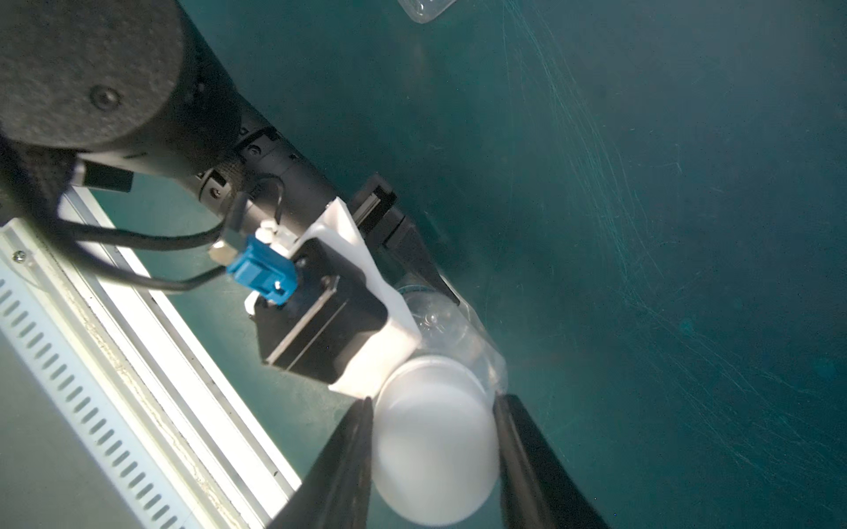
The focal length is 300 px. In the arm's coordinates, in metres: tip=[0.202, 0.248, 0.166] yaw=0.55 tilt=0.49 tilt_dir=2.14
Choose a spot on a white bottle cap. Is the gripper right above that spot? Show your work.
White bottle cap: pixel (433, 439)
Going straight down, the gripper lands at: (425, 417)
Error right in the picture ≈ 0.002 m
Error up in the picture ≈ -0.005 m
Picture right, in the arm's axes = (cos(yaw), sin(yaw)) = (cos(0.55), sin(0.55)) = (0.853, 0.523)
Picture up, in the arm's axes = (-sin(yaw), cos(yaw)) = (-0.523, 0.853)
Move = error right × picture right + error up × picture up = 0.002 × (0.853, 0.523) + (-0.005) × (-0.523, 0.853) = (0.004, -0.003) m
New position = tip + move = (0.202, 0.248) + (0.004, -0.003) = (0.206, 0.245) m
Distance to move = √(0.004² + (-0.003)²) = 0.005 m
Lined up (within 0.02 m)? 0.005 < 0.02, so yes
